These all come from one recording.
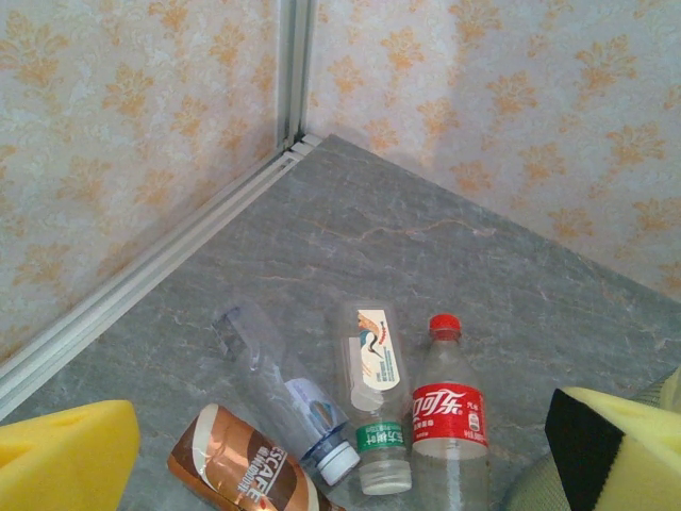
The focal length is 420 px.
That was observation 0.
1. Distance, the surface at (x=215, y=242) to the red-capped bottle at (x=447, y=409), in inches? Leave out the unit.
12
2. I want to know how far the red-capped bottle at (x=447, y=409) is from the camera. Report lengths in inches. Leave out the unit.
13
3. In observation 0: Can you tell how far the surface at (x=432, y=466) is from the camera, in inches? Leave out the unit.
13
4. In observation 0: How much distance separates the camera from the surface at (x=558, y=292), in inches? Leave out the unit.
20
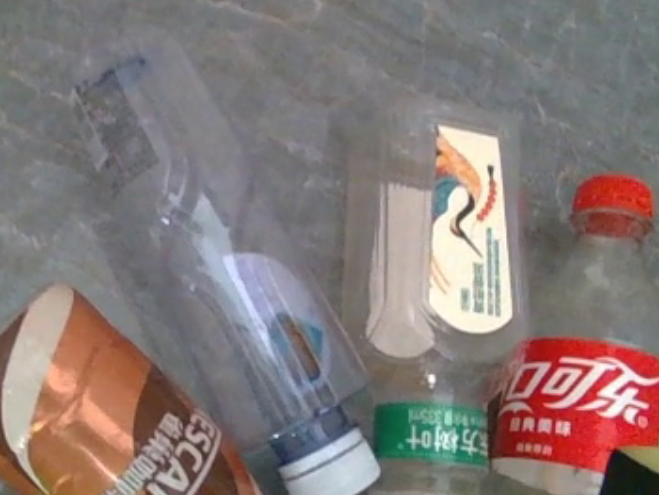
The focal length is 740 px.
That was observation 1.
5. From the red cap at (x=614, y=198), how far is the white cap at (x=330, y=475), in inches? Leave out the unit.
7
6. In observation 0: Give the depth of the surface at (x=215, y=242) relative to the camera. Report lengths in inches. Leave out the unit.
19
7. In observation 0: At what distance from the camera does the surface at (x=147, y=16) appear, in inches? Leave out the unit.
15
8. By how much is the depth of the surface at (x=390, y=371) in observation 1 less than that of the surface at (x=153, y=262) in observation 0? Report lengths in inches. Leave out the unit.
8
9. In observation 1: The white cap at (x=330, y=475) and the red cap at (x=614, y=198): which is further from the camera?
red cap
